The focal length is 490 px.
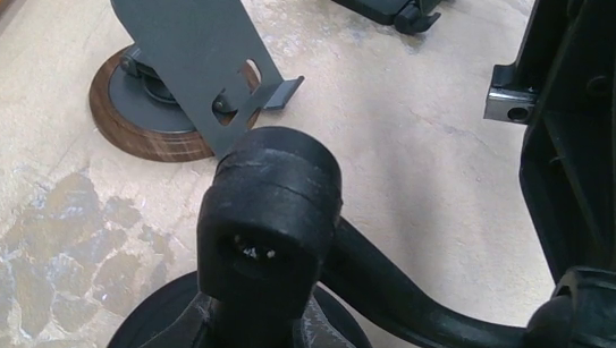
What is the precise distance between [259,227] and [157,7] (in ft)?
0.584

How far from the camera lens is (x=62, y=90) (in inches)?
10.59

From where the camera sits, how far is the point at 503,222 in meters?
0.254

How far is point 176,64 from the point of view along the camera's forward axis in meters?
0.220

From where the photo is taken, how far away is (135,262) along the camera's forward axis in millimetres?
213

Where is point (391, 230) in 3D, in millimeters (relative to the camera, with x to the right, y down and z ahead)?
(41, 28, 242)

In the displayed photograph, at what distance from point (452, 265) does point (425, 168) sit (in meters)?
0.059

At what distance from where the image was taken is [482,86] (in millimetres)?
317

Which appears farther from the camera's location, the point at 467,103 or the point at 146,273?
the point at 467,103

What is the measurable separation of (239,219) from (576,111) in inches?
4.45

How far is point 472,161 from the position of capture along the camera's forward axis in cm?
27.7

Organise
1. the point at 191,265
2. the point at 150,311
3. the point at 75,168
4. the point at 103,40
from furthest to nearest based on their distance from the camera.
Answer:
the point at 103,40 > the point at 75,168 > the point at 191,265 > the point at 150,311

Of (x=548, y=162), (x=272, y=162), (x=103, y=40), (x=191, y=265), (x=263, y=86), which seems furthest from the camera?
(x=103, y=40)

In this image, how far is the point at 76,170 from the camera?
0.238 m

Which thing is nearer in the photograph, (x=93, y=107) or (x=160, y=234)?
(x=160, y=234)

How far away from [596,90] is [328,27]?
8.92 inches

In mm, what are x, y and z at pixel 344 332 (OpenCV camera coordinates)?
(15, 66, 199)

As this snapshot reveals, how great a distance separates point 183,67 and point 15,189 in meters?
0.100

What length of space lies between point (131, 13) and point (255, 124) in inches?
3.65

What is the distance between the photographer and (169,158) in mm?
247

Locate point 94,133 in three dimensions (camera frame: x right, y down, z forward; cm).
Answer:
(-11.2, -2.1, 25.4)

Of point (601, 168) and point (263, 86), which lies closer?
point (601, 168)

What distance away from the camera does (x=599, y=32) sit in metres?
0.119
